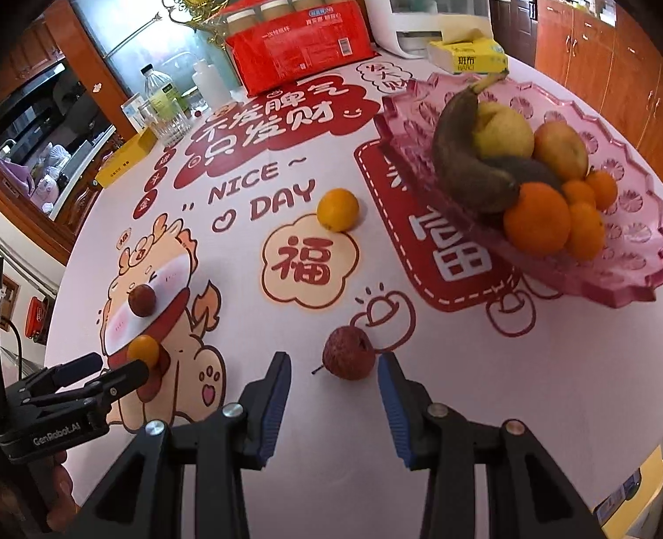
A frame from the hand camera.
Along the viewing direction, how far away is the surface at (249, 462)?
The camera is 6.1cm from the surface at (249, 462).
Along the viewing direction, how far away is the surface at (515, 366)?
The camera is 13.5cm from the surface at (515, 366).
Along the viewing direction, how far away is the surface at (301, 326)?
The camera is 18.5cm from the surface at (301, 326).
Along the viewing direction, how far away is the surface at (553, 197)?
The camera is 11.1cm from the surface at (553, 197).
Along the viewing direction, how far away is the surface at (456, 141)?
The camera is 16.2cm from the surface at (456, 141).
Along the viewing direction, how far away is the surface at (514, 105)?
The camera is 20.6cm from the surface at (514, 105).
